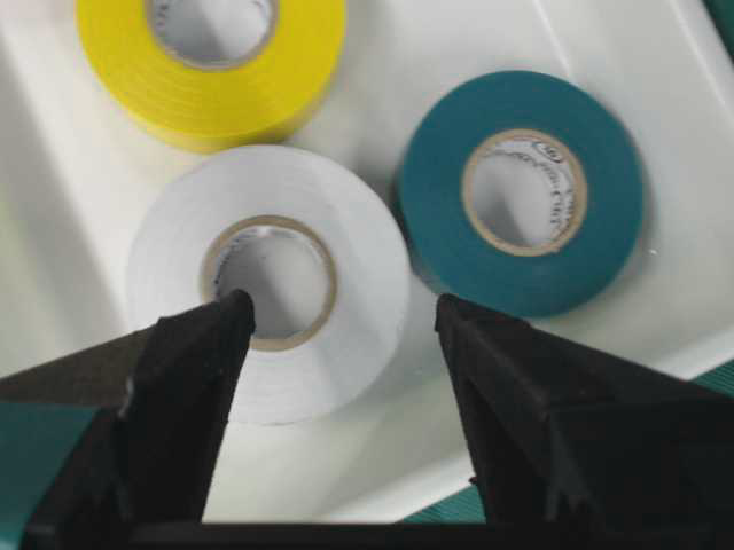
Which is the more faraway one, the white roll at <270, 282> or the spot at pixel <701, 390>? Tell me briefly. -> The farther one is the white roll at <270, 282>.
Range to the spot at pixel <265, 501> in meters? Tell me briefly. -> Somewhere near 0.216 m.
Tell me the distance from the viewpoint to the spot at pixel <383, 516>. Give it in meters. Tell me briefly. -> Approximately 0.192 m.
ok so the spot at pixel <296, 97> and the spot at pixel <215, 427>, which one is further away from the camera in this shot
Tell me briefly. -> The more distant is the spot at pixel <296, 97>.
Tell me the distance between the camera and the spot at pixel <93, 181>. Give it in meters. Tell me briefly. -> That's 0.223 m.
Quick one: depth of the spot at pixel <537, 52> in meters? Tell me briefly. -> About 0.241 m.
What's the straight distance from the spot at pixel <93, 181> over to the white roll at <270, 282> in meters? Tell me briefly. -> Somewhere around 0.063 m.
